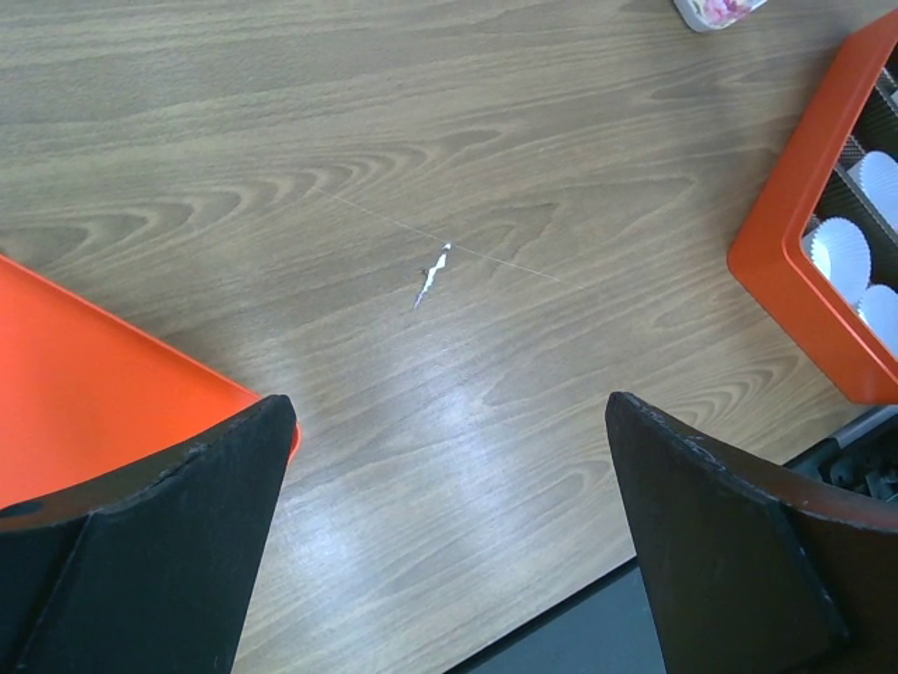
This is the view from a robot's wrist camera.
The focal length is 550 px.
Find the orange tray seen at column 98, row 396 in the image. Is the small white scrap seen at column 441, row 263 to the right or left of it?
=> right
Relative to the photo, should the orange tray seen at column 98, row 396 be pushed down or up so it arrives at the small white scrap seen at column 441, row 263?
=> up
